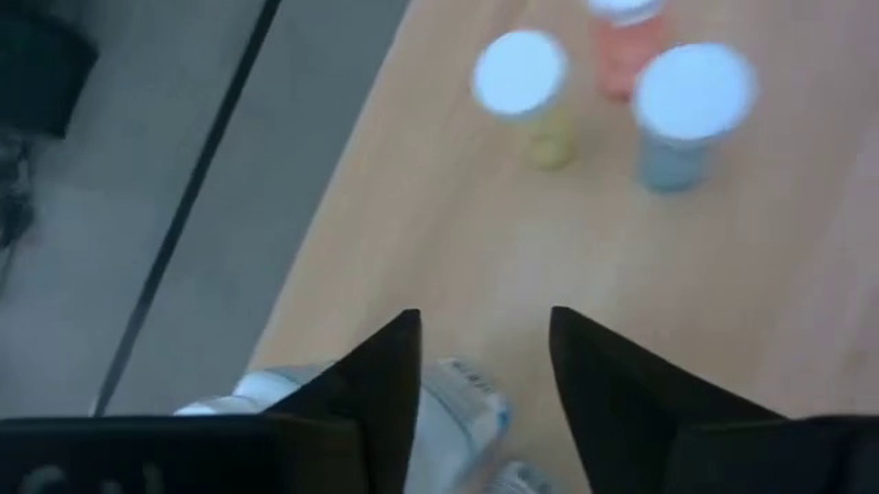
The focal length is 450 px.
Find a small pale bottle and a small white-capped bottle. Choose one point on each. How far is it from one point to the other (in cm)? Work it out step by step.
Small pale bottle: at (519, 73), depth ≈ 13.2 cm
Small white-capped bottle: at (697, 83), depth ≈ 11.4 cm
Difference across the image ≈ 4.4 cm
Depth difference = 13.2 - 11.4 = 1.8 cm
Distance = √(difference across the image² + depth difference²) = √(4.4² + 1.8²) = 4.8 cm
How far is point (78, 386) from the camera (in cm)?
172.6
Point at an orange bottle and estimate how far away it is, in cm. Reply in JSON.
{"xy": [629, 34], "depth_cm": 14.4}
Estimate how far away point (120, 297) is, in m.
1.717
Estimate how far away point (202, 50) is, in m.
1.725
